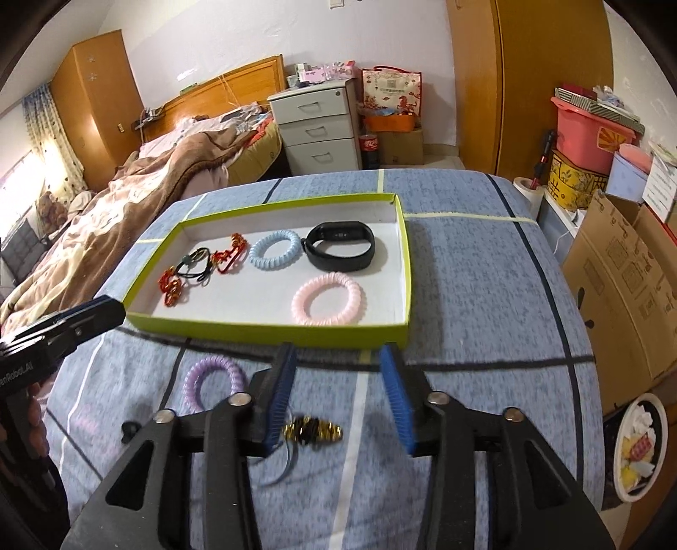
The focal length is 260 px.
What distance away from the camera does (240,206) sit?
0.34 meters

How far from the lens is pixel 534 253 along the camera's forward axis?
19.7 cm

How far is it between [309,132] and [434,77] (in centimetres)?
87.6

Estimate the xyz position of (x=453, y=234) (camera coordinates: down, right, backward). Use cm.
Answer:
(-4.8, 11.3, -23.1)

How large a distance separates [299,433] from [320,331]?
0.06 m

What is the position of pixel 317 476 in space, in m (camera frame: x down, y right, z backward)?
(0.111, -0.011, -0.121)

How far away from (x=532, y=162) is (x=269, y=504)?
1.14 metres

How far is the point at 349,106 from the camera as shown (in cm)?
103.9

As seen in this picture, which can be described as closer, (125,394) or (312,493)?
(312,493)

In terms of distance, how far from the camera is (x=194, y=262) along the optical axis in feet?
0.90

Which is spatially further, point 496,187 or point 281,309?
point 496,187

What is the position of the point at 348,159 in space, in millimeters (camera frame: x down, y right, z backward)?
(-657, 62, -1263)

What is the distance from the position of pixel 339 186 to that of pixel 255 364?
243mm

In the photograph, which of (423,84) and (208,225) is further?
(423,84)

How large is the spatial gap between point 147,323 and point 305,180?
0.918ft

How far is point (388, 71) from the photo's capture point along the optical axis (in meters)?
1.09

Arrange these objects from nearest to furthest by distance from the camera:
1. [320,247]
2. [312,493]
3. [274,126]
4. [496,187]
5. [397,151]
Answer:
1. [312,493]
2. [320,247]
3. [496,187]
4. [274,126]
5. [397,151]

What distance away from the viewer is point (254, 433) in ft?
0.21

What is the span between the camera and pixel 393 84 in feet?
3.65

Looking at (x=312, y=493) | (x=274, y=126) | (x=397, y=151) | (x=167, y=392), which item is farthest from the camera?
(x=397, y=151)

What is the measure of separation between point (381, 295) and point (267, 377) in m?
0.13

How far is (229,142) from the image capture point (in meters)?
1.07

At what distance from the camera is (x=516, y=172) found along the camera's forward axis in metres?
0.76
